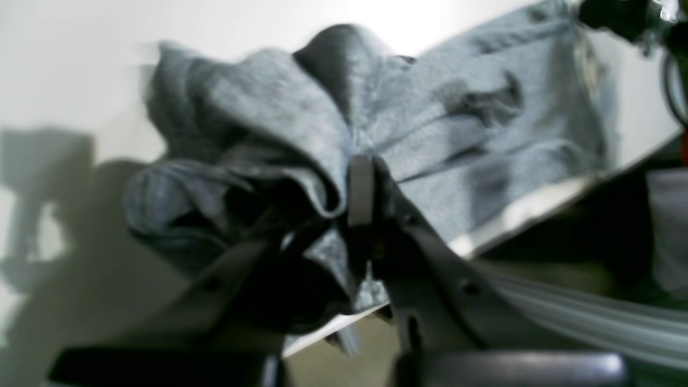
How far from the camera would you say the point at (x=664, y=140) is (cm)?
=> 51.6
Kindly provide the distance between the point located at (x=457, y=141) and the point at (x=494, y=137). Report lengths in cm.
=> 5.8
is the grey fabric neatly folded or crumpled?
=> it's crumpled and bunched up.
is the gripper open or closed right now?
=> it looks closed, with its finger tips together at the cloth.
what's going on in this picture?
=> a blurry view from above shows a black gripper at a piece of bunched-up grey cloth on a white surface, with a shadow on the left.
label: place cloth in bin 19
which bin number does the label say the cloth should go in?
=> bin 19
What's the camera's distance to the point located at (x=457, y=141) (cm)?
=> 30.0
